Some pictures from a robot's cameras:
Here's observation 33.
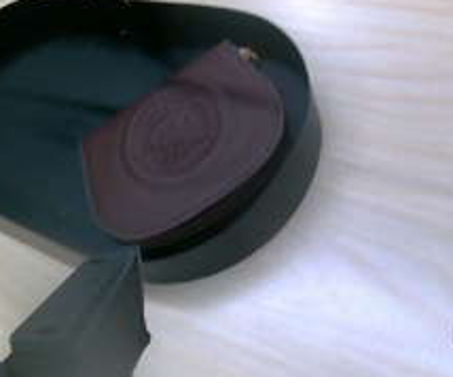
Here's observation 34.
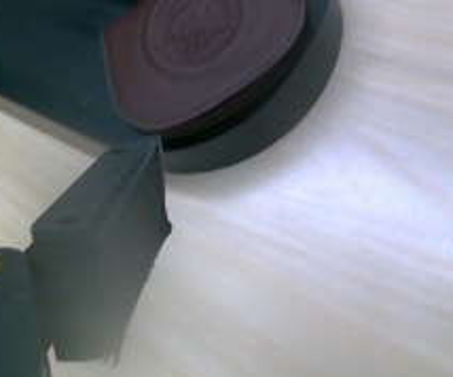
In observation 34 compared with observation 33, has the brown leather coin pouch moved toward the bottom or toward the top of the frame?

toward the top

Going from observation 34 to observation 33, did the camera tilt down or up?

up

